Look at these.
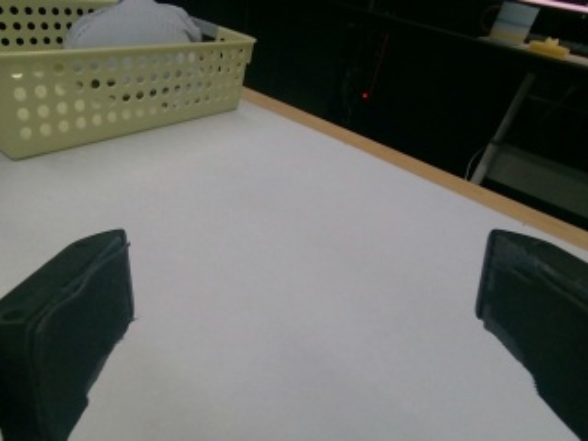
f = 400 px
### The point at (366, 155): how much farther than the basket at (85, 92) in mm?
roughly 135 mm

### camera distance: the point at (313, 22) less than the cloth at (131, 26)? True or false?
false

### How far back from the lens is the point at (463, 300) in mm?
roughly 274 mm

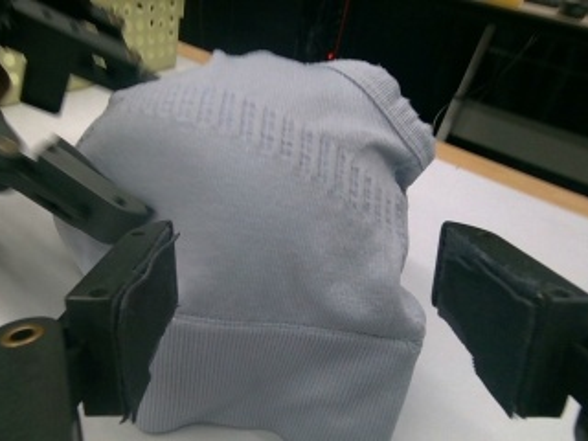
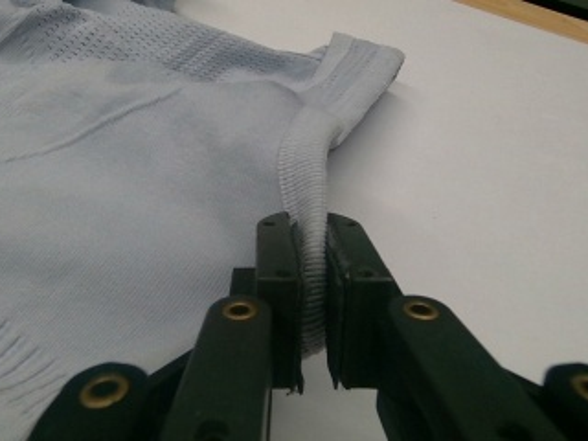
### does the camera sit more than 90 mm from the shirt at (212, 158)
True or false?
true

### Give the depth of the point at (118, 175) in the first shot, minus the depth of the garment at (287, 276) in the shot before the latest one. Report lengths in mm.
187 mm

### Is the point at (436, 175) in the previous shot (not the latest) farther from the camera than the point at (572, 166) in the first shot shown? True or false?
false

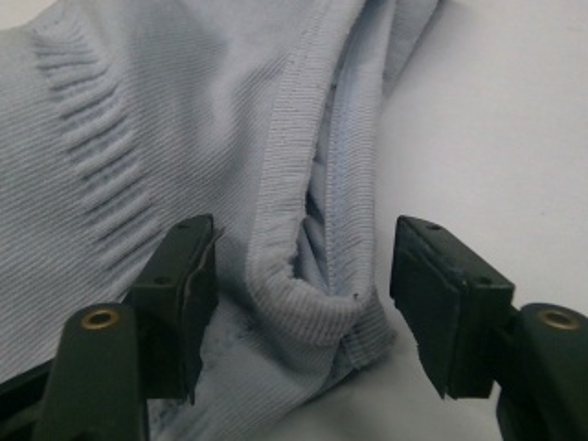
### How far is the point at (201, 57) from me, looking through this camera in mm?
roughly 139 mm

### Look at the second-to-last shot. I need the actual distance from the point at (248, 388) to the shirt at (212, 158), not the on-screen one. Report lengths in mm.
roughly 133 mm

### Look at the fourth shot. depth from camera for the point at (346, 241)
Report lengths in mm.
roughly 99 mm

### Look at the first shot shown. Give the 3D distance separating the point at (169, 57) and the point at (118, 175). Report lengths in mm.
roughly 132 mm

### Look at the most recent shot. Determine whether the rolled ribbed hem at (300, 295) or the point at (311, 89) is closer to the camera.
the rolled ribbed hem at (300, 295)

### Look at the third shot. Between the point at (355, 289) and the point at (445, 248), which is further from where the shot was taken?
the point at (445, 248)

